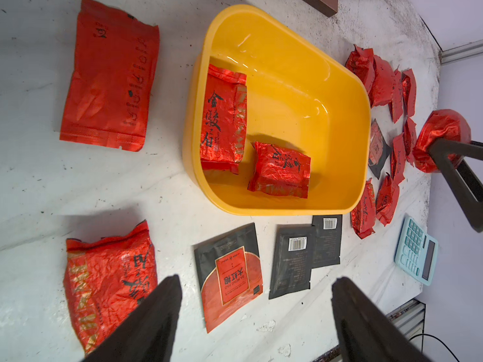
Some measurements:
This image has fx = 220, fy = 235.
Please, the length of the red pouch near (116, 52), in centimetres? Tell me briefly.
10.3 centimeters, roughly.
distance the yellow box near (308, 103) and the pale blue calculator near (417, 246)
In centimetres, please. Answer in a sentence.
That's roughly 50.1 centimeters.
What's the distance to the pale blue calculator from the camera position, in centimetres? Answer in a sentence.
It's 55.8 centimeters away.
Which is the more distant of the red pouch near (116, 52) and the yellow box? Tell me briefly.
the yellow box
